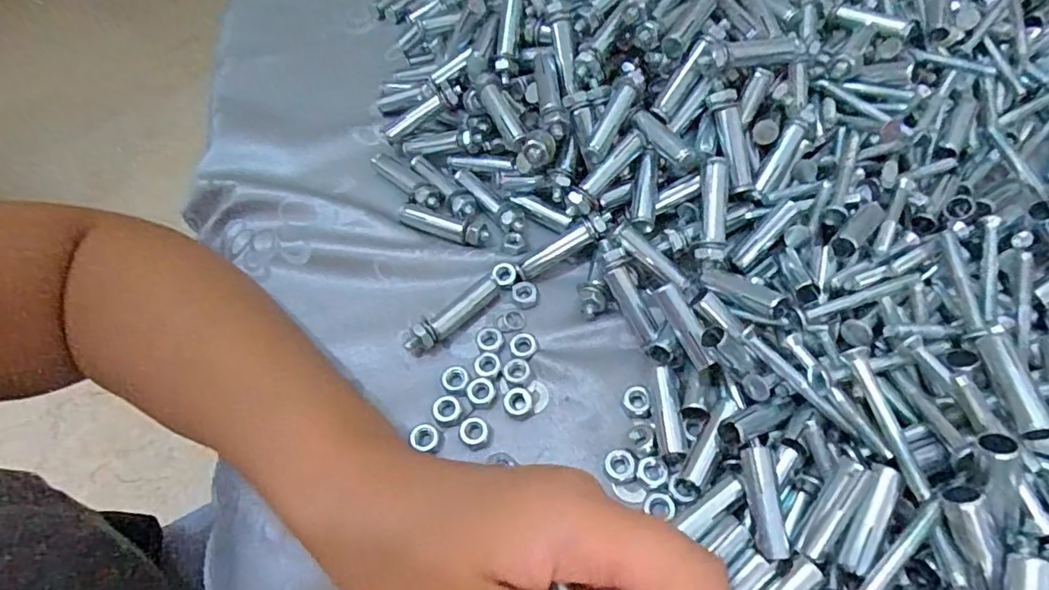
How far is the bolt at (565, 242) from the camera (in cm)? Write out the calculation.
Opposite edges: (520, 275), (611, 215)
True size: about 5.6 cm
Size in pixels = sqrt((611 - 520)^2 + (275 - 215)^2) = 109 px
Focal length: about 560 px
Depth = focal length * true size / size in pixels = 560 * 5.6 / 109 = 28.8 cm
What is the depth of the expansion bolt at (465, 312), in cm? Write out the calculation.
Opposite edges: (406, 350), (517, 268)
True size: about 6.9 cm
Size in pixels = sqrt((517 - 406)^2 + (350 - 268)^2) = 138 px
Depth = focal length * true size / size in pixels = 560 * 6.9 / 138 = 28.0 cm
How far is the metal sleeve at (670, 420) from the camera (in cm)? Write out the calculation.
Opposite edges: (661, 365), (674, 462)
True size: about 4.2 cm
Size in pixels = sqrt((674 - 661)^2 + (462 - 365)^2) = 98 px
Depth = focal length * true size / size in pixels = 560 * 4.2 / 98 = 24.0 cm
